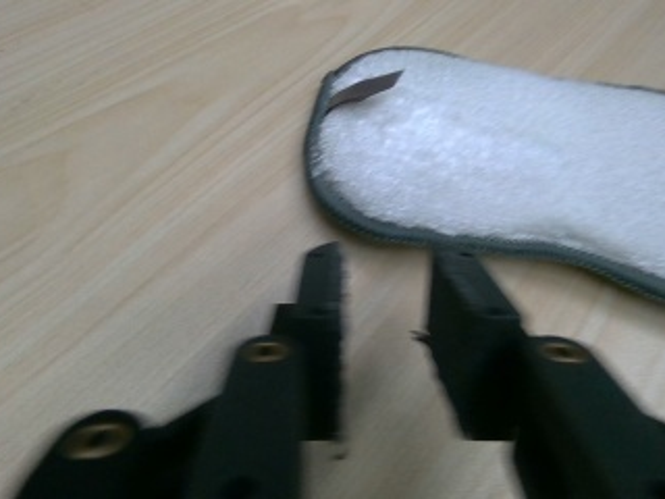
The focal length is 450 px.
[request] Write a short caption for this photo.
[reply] Gripper approaching a fuzzy white pad
[request] At what distance from the camera does the worktop at (94,154) appear in centimetres? Format: JSON
[reply] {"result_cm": 16.3}
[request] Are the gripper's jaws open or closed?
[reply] The gripper's jaws are open, with a gap between them.
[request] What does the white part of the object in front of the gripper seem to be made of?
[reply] Fluffy, towel-like fabric
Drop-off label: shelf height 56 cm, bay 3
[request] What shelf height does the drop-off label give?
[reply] The label gives a shelf height of 56 cm.
[request] What depth would a depth sensor at the camera report for the surface at (389,246) in centimetres? Format: JSON
[reply] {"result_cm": 15.0}
